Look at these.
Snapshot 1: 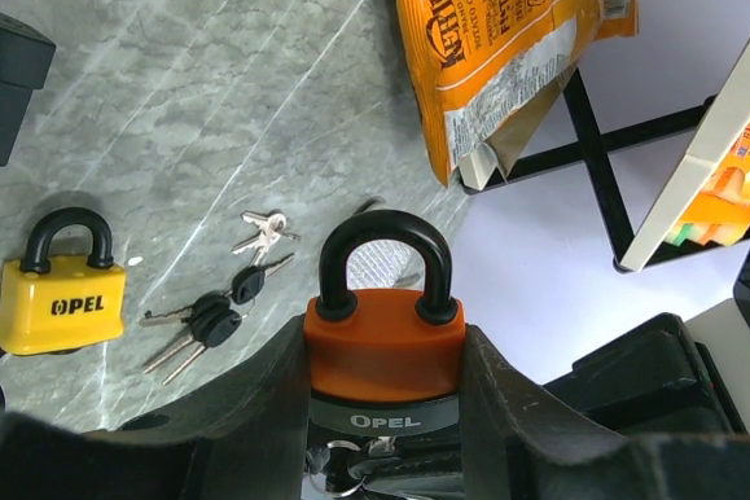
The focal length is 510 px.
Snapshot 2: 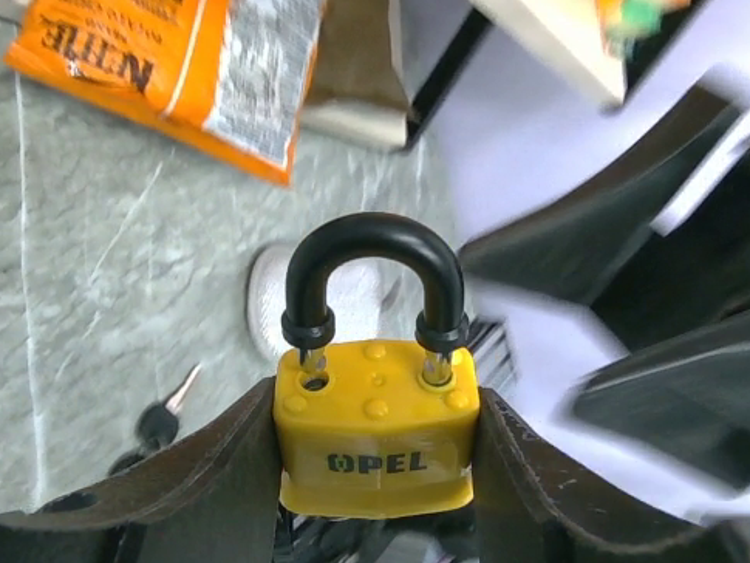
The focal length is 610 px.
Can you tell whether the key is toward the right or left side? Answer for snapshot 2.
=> left
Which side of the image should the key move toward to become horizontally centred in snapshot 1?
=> right
